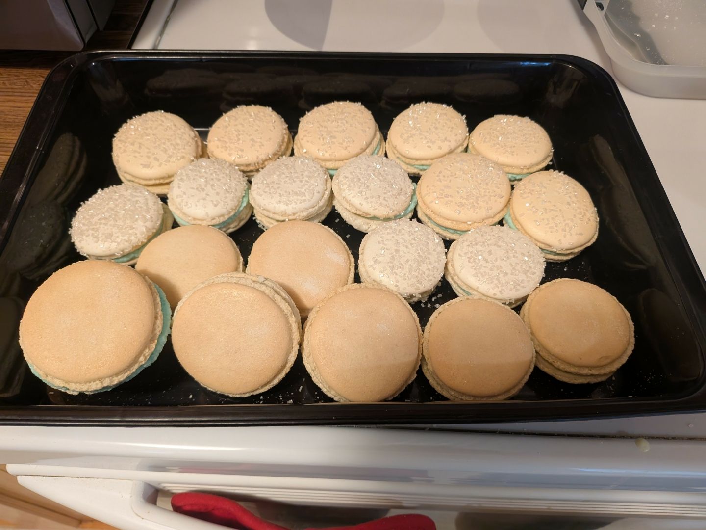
Distance of the macaron at pixel (93, 327) from the lens (centimetres)? Return JSON. Answer: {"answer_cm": 19.3}
Not the length, the width: how wide is the macaron topped with white sugar crystal at pixel (118, 223) (centimetres)? Return JSON. Answer: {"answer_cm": 4.5}
width of the macaron at pixel (93, 327) (centimetres)? Return JSON. Answer: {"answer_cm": 5.7}
